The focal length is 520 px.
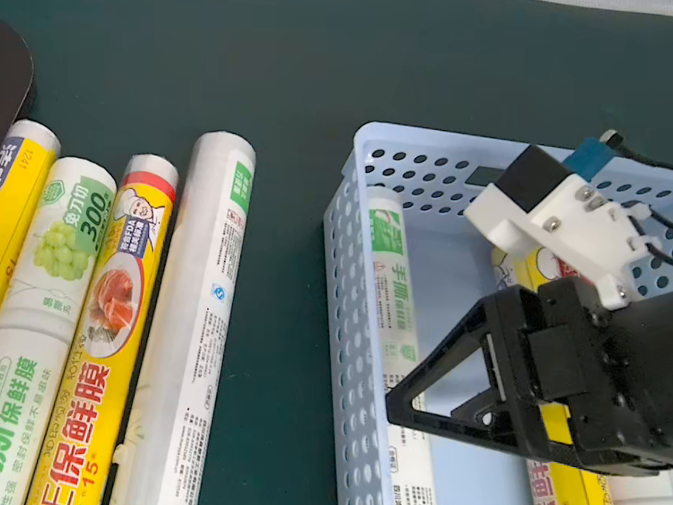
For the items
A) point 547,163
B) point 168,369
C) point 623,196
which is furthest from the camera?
point 623,196

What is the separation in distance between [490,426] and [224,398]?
16.2cm

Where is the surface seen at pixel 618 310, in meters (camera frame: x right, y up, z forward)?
(0.112, -0.025, 0.269)

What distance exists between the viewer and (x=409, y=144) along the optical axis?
384 mm

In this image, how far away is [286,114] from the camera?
1.559 ft

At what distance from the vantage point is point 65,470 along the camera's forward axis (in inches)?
9.60

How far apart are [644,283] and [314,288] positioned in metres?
0.24

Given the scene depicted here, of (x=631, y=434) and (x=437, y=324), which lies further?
(x=437, y=324)

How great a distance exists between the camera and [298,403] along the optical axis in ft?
1.17

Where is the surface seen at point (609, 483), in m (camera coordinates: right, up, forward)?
(0.157, -0.135, 0.376)

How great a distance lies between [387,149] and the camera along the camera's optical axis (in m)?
0.39

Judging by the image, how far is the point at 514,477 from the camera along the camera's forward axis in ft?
1.28

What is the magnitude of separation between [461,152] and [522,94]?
21.9 cm

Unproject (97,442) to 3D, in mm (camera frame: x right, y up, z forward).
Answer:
(-130, -98, 259)

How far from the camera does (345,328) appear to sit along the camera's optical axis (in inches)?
14.14

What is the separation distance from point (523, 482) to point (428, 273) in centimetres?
14.9

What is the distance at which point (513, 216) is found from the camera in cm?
30.7

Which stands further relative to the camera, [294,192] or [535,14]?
[535,14]

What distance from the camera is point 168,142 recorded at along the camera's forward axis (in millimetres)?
417

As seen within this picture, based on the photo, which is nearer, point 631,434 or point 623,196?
point 631,434

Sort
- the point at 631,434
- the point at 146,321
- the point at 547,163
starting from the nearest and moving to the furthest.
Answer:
the point at 631,434 → the point at 547,163 → the point at 146,321

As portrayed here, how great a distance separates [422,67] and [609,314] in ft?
1.14

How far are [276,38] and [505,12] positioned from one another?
25.6cm
